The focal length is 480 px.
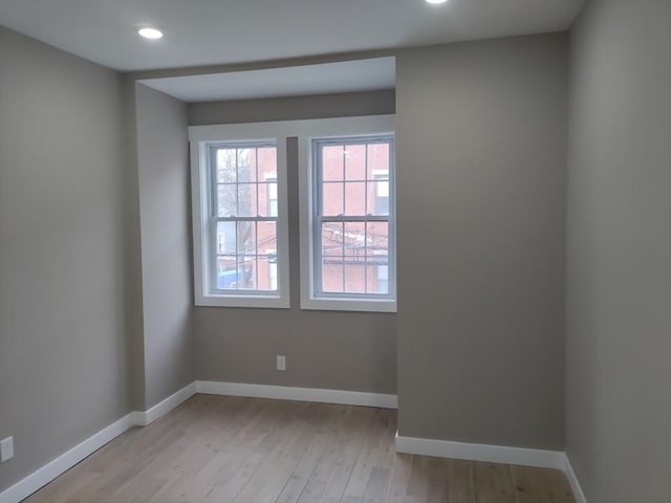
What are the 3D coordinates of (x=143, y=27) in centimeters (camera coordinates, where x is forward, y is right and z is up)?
(259, -104, 121)

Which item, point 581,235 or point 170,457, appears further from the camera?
point 170,457

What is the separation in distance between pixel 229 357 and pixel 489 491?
2.32 metres

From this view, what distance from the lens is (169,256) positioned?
378 cm

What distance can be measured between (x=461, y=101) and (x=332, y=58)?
2.80 feet

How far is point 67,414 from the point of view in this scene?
2926 mm

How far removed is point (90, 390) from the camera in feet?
10.2

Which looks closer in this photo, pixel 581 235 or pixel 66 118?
pixel 581 235

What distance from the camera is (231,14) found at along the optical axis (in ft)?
7.95

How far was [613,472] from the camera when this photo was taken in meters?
1.94

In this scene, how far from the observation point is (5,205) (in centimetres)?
254

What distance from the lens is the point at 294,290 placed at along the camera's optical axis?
394cm

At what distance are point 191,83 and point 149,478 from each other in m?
2.61

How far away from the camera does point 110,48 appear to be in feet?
9.54

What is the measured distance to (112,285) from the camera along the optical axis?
10.9 ft

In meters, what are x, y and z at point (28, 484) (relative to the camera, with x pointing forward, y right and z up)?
(2.65, -1.69, -1.28)

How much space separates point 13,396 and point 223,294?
5.88 ft

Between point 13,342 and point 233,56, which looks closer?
point 13,342

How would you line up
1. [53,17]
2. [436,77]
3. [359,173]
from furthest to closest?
[359,173] → [436,77] → [53,17]

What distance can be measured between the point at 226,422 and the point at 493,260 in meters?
2.23

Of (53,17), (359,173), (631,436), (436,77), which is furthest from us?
(359,173)

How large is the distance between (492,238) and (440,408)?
1.10 metres

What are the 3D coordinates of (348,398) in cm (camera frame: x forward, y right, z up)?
(386, 11, -118)
